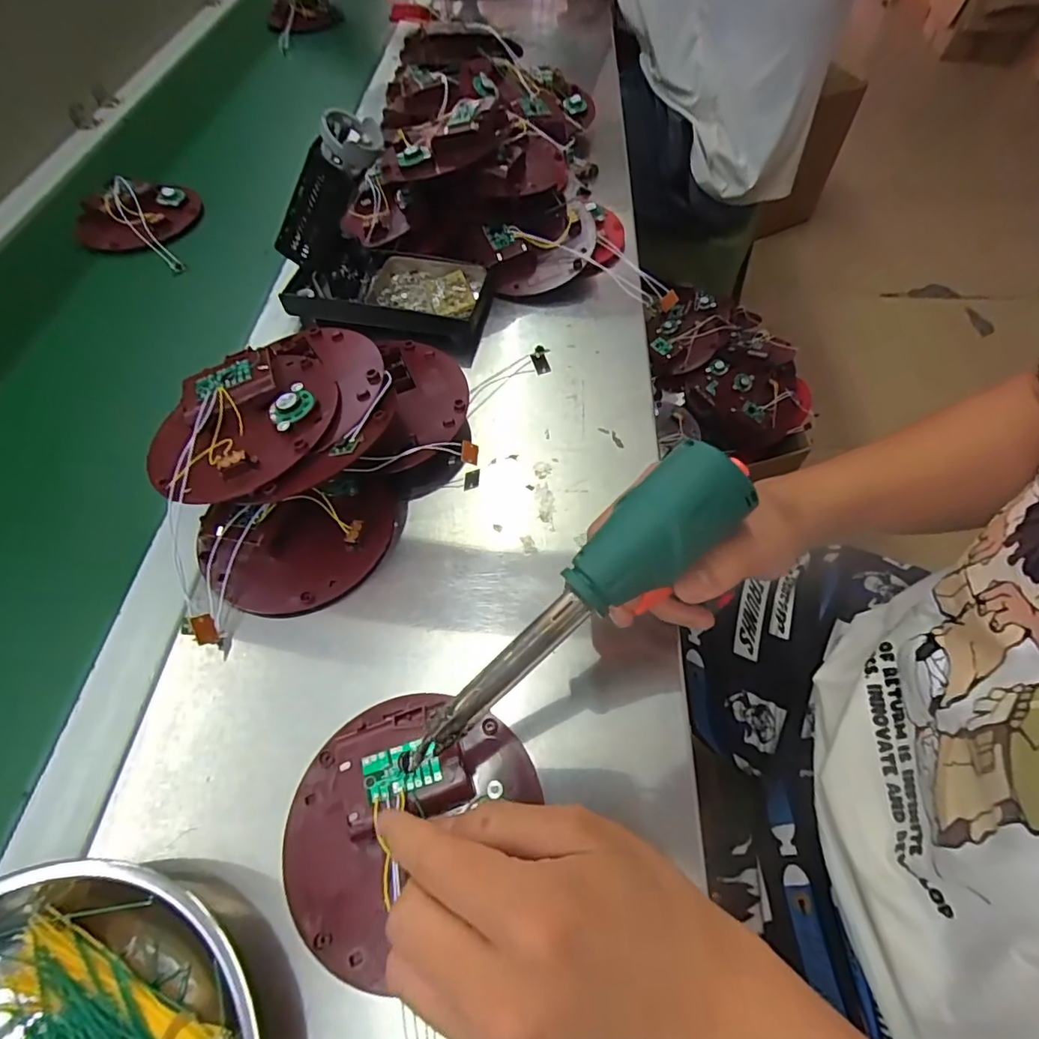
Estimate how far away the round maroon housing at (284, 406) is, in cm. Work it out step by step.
Opposite edges: (146, 464), (387, 383)
True size ≈ 15.8 cm
Size in pixels = sqrt((387 - 146)^2 + (464 - 383)^2) = 254 px
Focal length ≈ 530 px
Depth = focal length * true size / size in pixels = 530 * 15.8 / 254 = 33.0 cm
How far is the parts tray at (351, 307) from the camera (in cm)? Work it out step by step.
Opposite edges: (293, 276), (486, 323)
True size ≈ 17.0 cm
Size in pixels = sqrt((486 - 293)^2 + (323 - 276)^2) = 199 px
Depth = focal length * true size / size in pixels = 530 * 17.0 / 199 = 45.3 cm
